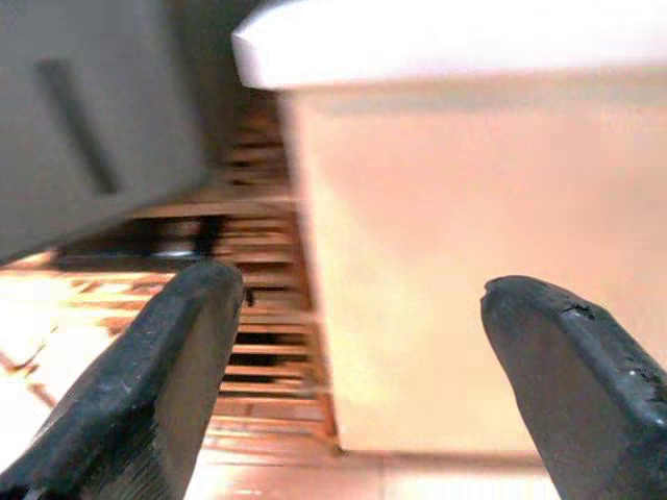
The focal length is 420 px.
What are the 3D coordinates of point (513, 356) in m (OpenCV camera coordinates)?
(0.038, 0.024, 0.090)

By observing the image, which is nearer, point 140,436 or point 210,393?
point 140,436

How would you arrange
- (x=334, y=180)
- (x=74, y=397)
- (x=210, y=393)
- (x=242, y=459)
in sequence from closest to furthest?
(x=74, y=397) → (x=210, y=393) → (x=334, y=180) → (x=242, y=459)

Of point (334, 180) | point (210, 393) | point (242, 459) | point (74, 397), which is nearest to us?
point (74, 397)

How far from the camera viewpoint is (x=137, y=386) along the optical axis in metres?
0.06

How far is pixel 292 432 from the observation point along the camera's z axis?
2.803ft

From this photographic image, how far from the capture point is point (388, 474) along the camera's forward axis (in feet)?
2.61

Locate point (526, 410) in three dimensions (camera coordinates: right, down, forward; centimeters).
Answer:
(3.9, 3.3, 8.5)

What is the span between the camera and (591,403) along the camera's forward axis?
65 millimetres

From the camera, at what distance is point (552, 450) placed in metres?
0.08

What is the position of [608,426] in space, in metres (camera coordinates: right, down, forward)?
(0.041, 0.027, 0.062)

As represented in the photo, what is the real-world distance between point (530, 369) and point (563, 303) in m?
0.02

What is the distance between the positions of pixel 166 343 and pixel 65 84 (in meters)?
0.32

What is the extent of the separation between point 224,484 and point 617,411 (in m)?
0.92

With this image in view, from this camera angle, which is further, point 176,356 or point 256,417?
point 256,417

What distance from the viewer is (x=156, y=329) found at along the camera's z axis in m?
0.07

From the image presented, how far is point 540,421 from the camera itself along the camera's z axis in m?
0.08

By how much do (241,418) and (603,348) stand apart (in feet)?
2.99

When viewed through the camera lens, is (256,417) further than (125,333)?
Yes

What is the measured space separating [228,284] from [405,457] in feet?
2.77

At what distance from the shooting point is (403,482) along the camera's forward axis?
0.78m

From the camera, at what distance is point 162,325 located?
66 mm

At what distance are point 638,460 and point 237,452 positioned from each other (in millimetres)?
901
